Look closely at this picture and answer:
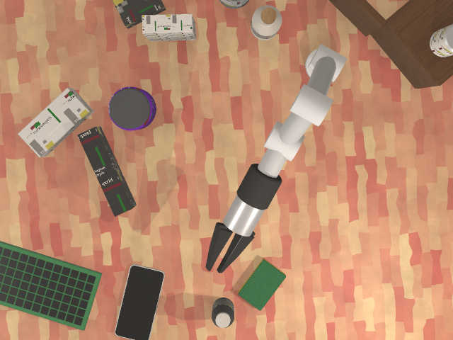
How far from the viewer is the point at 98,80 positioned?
214.0 cm

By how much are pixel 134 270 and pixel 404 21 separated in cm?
77.5

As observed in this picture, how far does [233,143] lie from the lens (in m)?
2.15

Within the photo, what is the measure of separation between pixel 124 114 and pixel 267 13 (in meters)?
0.36

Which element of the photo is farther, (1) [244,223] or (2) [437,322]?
(2) [437,322]

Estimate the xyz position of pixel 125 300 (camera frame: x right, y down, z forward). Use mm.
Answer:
(-218, 282, 2157)

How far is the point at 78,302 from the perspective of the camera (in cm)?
214.9

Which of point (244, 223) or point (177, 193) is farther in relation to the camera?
point (177, 193)

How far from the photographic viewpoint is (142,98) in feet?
6.58

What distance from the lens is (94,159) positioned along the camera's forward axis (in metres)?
2.05

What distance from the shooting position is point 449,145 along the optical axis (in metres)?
2.15

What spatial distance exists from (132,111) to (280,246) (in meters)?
0.44

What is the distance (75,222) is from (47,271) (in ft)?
0.40

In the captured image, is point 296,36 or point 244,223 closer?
point 244,223

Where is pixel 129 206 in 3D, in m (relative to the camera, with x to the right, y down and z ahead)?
(-0.201, 0.075, 2.058)

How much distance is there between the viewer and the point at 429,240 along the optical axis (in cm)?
215.6

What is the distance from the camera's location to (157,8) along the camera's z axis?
2.07 metres

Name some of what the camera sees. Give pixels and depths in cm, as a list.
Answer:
- box [56, 122]: 206.8 cm
- jar [132, 108]: 200.6 cm
